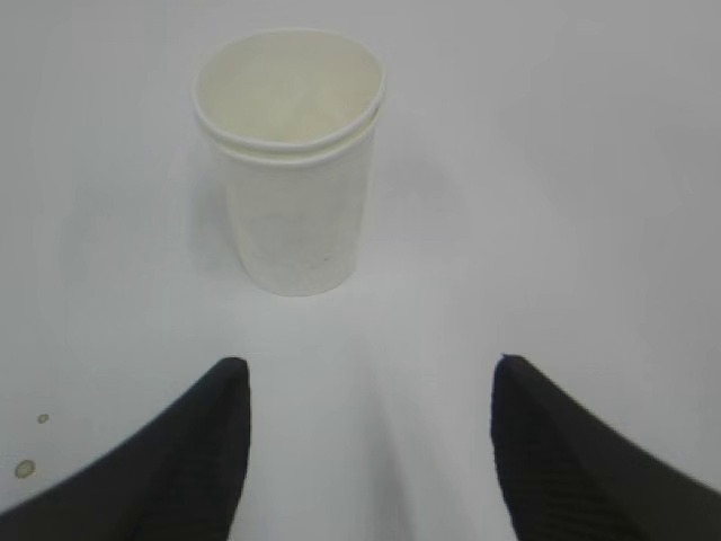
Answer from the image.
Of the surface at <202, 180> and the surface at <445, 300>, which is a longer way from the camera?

It's the surface at <202, 180>.

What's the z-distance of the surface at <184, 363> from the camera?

I'd estimate 21.3 centimetres.

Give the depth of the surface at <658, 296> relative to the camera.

I'd say 24.5 centimetres.

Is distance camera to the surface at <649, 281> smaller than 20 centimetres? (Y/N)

N

